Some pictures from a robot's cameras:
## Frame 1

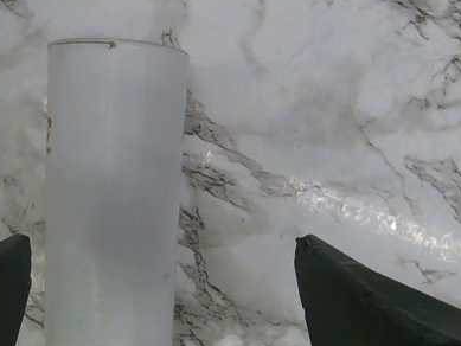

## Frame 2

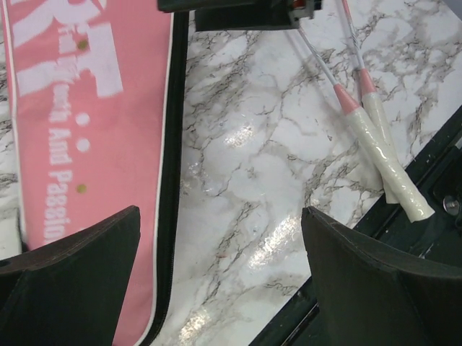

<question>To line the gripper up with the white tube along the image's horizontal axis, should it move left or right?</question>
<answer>Right.</answer>
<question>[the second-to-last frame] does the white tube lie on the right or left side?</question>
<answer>Left.</answer>
